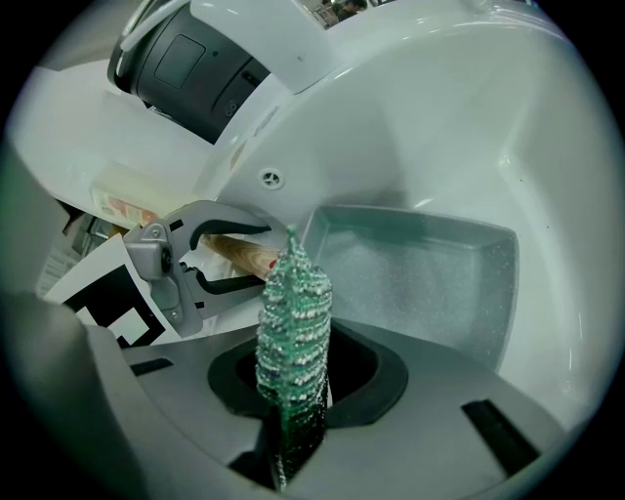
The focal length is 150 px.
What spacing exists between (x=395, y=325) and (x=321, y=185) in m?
0.154

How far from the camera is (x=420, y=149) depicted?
0.335 ft

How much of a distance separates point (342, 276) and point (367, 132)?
0.134m

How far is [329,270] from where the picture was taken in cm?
15.1

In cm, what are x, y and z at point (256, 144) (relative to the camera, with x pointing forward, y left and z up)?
(11.3, 5.1, 9.4)

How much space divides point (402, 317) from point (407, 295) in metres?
0.023

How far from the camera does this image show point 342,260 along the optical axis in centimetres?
15.4

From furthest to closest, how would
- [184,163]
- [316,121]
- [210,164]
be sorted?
1. [184,163]
2. [210,164]
3. [316,121]

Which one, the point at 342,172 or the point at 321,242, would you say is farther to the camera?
the point at 321,242

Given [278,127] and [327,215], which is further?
[327,215]

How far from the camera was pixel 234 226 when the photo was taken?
14.5 centimetres

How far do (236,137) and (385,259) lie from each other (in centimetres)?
24.6

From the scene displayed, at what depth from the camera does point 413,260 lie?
0.130 meters

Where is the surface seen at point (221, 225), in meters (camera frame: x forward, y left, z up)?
(0.135, 0.092, 0.023)

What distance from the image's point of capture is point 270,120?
0.352 ft

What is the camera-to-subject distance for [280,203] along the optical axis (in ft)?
0.557

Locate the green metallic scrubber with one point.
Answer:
[293, 317]

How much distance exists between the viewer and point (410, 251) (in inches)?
5.21
